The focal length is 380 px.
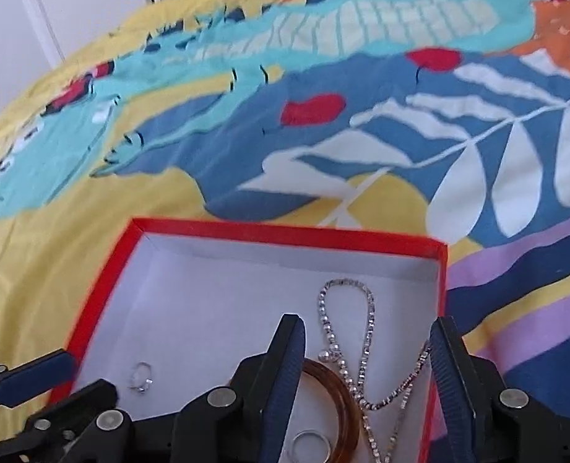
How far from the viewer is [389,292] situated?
7.85 inches

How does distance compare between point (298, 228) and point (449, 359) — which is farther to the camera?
point (298, 228)

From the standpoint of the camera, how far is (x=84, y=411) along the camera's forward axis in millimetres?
148

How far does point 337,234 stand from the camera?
19.3cm

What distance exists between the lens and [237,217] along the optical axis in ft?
0.854

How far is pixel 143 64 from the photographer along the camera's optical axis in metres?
0.595

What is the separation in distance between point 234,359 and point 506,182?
201mm

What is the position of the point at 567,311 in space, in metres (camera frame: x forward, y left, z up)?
(0.145, -0.135, -0.040)

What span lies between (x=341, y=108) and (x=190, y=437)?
31.0 centimetres

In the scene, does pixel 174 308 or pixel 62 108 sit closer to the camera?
pixel 174 308

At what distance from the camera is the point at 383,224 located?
22.1 centimetres

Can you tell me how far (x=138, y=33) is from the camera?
793mm

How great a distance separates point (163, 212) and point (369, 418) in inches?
8.63

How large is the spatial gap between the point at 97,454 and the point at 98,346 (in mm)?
186

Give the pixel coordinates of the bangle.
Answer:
(346, 426)

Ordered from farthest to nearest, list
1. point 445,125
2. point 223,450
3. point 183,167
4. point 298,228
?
1. point 183,167
2. point 445,125
3. point 298,228
4. point 223,450

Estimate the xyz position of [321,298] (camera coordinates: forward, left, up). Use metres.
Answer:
(0.211, -0.020, -0.037)

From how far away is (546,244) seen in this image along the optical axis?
0.176m
